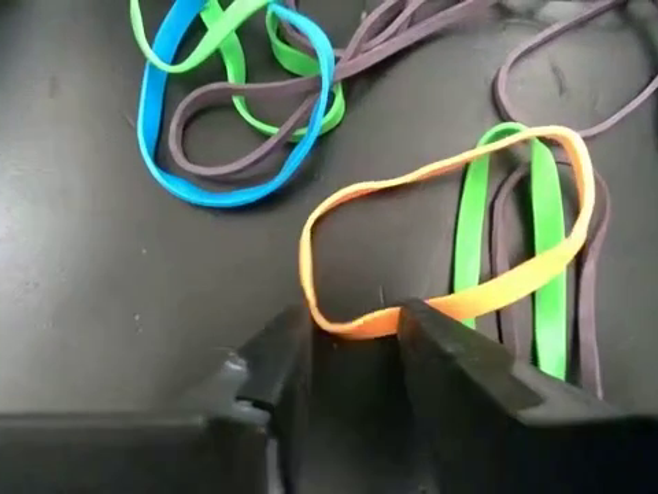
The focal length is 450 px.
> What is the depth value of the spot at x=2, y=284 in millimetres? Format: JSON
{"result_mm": 116}
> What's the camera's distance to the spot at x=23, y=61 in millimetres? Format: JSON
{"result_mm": 127}
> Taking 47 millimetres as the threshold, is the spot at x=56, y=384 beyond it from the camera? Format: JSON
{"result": true}
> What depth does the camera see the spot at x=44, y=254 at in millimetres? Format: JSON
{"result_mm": 117}
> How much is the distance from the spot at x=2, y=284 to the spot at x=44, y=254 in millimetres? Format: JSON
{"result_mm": 14}
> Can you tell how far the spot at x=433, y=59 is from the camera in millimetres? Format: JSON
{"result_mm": 121}
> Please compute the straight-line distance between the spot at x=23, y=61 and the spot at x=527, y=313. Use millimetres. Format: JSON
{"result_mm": 157}
